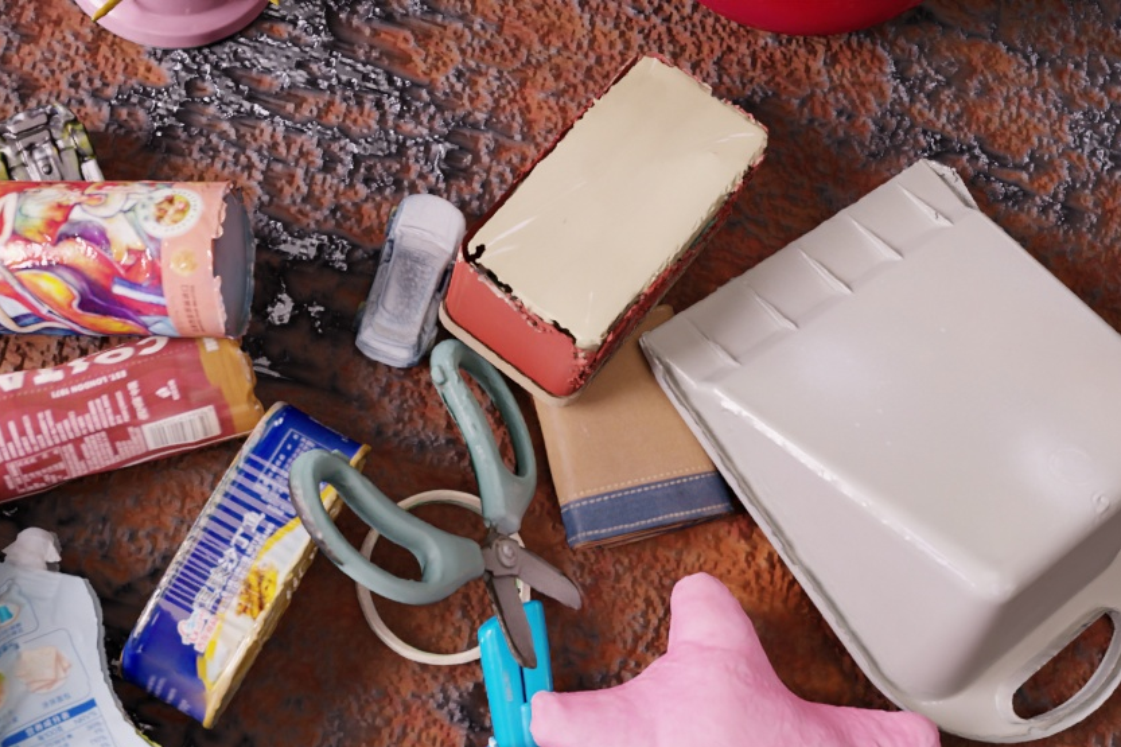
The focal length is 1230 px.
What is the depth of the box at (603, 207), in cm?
59.8
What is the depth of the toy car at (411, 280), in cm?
61.9
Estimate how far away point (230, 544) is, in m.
0.539
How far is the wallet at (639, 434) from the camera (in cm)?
62.5
